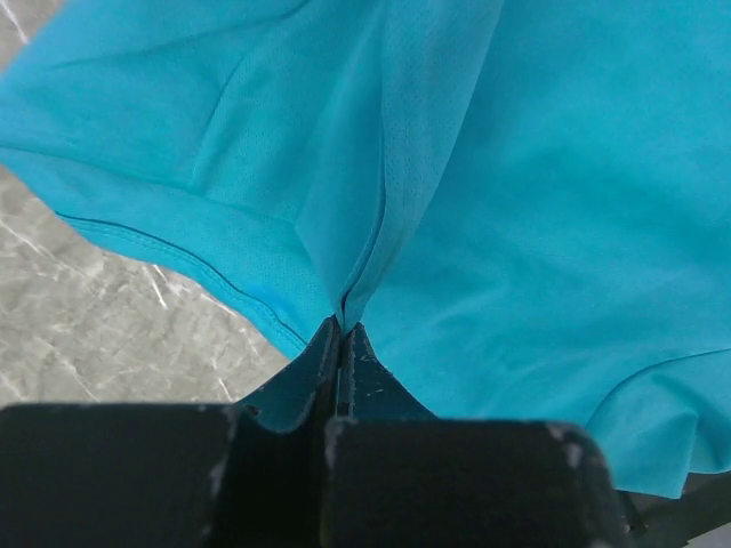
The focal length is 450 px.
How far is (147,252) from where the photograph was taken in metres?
0.203

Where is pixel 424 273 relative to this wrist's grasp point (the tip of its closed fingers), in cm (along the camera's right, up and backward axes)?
(3.5, 1.9, -6.9)

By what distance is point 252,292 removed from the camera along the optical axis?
215mm

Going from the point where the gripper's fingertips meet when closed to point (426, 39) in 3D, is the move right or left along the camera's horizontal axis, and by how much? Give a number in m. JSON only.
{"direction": "right", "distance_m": 0.026}

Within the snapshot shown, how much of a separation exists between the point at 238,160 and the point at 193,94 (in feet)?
0.098

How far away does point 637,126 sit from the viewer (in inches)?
7.53

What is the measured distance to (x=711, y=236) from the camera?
0.209m

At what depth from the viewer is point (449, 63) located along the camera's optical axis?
145 millimetres

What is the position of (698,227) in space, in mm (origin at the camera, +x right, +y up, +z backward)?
(157, 23, -208)

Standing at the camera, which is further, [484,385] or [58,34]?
[484,385]

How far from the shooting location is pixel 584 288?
0.218 meters

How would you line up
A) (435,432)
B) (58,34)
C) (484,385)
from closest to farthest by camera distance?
(435,432) → (58,34) → (484,385)

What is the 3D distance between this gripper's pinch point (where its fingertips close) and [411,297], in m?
0.080

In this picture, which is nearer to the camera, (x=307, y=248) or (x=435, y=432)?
(x=435, y=432)

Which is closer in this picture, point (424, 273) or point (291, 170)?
point (291, 170)

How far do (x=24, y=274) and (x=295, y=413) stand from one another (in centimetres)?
20.3

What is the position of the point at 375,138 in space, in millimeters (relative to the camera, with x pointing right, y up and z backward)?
(4, 51, -165)

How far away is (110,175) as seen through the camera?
0.186 metres

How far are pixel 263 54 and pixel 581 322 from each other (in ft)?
0.638

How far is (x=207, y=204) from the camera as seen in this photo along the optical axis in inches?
7.73

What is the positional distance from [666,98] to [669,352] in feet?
0.429

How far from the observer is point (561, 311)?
22.5 centimetres

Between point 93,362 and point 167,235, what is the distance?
0.293 feet

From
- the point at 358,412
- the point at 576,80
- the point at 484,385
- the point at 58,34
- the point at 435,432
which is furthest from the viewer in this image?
the point at 484,385

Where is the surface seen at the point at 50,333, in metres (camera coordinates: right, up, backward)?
(-0.158, -0.029, -0.224)

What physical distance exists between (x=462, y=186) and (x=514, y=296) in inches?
2.51

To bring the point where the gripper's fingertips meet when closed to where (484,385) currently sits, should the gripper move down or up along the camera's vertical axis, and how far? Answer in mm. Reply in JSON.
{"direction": "down", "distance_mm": 42}
